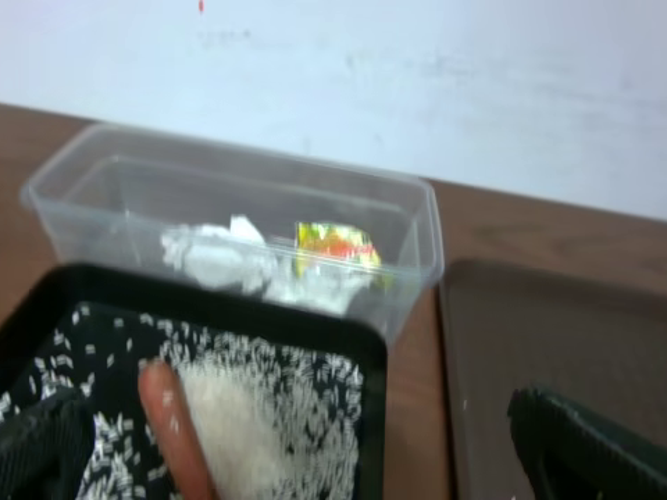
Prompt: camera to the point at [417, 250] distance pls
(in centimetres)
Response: I'd estimate 38.8 cm.

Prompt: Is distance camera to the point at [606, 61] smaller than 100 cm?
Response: yep

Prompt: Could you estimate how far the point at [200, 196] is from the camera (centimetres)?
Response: Close to 44.1 cm.

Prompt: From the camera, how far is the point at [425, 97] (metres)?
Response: 0.550 m from the camera.

